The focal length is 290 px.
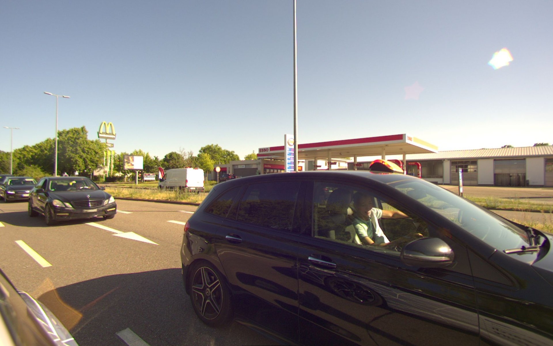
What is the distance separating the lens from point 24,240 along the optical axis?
6754 mm

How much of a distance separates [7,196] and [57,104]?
19713mm

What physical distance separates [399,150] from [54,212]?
41.8 meters

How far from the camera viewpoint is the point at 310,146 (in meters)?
40.8

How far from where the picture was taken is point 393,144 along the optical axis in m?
34.8

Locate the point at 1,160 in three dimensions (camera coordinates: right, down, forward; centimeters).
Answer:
(-5092, -206, 5400)

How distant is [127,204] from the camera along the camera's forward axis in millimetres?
15626

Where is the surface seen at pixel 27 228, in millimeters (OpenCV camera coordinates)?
(-7063, 1593, 8292)

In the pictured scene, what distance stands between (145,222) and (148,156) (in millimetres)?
68657

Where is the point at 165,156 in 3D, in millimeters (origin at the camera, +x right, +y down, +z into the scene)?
(-27352, -3875, 73556)

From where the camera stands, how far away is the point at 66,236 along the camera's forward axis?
721 centimetres

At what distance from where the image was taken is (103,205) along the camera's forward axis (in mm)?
9559

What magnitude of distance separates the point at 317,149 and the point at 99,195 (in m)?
32.8

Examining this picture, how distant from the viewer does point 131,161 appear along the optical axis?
5559 cm

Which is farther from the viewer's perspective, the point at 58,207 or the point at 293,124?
the point at 293,124

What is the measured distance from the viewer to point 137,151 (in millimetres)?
72670

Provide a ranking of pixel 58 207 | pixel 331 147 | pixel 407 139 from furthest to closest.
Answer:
pixel 331 147
pixel 407 139
pixel 58 207

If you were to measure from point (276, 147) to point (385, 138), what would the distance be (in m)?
17.0

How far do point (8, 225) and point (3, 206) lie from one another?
28.9ft

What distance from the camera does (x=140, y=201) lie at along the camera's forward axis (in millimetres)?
16971

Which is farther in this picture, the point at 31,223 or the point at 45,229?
the point at 31,223

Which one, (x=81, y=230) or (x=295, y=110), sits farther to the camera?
(x=295, y=110)

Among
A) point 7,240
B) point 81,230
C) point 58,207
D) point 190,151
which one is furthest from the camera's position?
point 190,151
